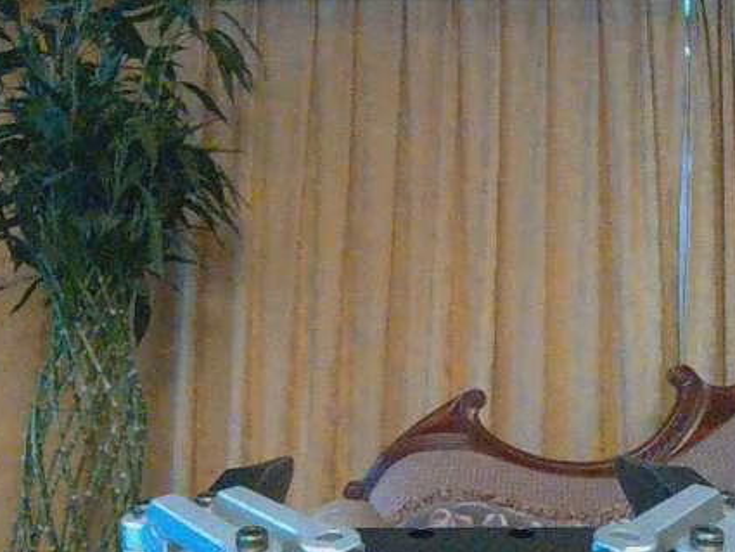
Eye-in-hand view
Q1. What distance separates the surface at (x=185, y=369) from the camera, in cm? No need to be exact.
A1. I'd estimate 246 cm.

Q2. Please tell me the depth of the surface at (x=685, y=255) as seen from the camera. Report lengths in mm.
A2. Estimated at 2237 mm.

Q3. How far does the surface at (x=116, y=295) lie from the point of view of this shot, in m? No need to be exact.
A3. The camera is 1.87 m from the surface at (x=116, y=295).

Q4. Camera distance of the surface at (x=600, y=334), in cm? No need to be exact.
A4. Around 227 cm.

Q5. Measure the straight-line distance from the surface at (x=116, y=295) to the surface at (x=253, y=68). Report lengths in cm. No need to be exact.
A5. Straight line: 108 cm.

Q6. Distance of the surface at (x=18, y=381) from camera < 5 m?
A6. Yes.

